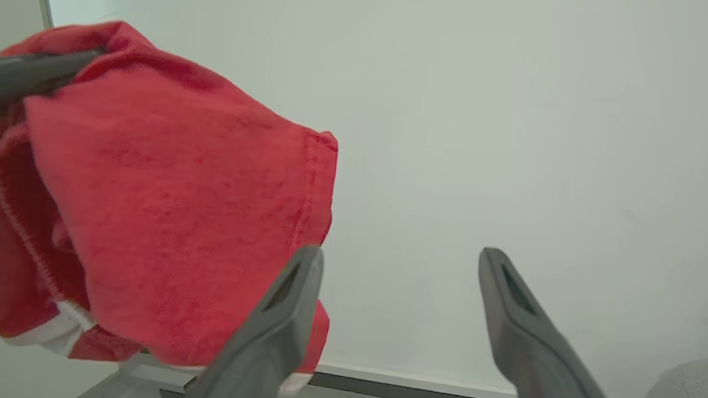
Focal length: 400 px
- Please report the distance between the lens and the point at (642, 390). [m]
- 0.608 m
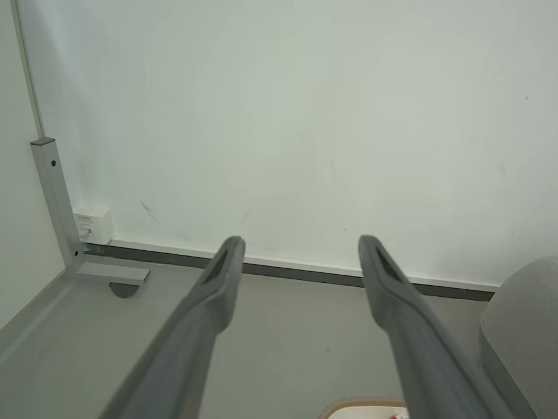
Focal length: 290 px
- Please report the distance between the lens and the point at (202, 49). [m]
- 0.604 m
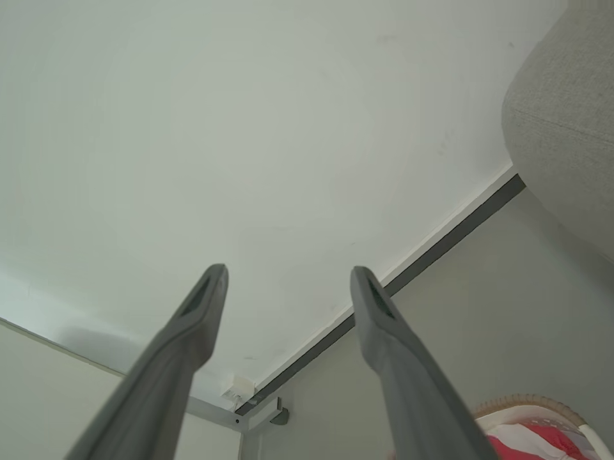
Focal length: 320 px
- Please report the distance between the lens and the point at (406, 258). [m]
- 0.781 m
